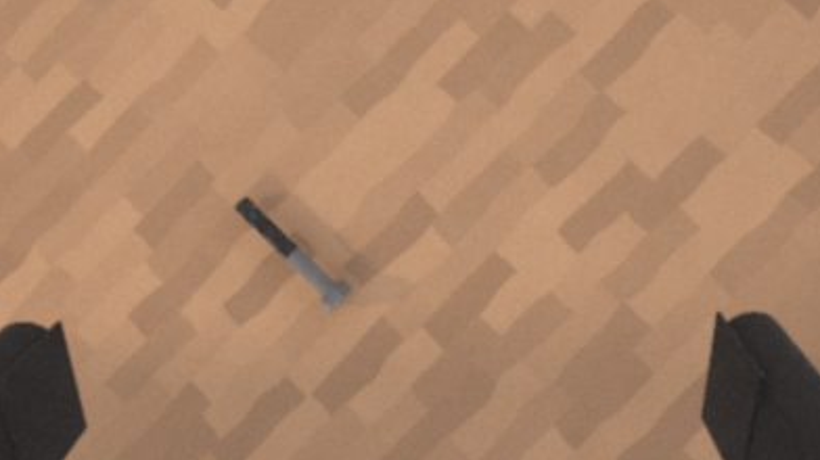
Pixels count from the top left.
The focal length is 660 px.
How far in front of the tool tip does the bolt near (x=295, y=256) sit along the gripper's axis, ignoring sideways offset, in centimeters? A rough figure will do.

~7 cm

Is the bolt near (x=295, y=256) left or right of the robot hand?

left

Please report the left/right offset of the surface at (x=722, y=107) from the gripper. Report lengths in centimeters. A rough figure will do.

right 8 cm

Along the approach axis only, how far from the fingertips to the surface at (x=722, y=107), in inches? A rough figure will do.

~3 in

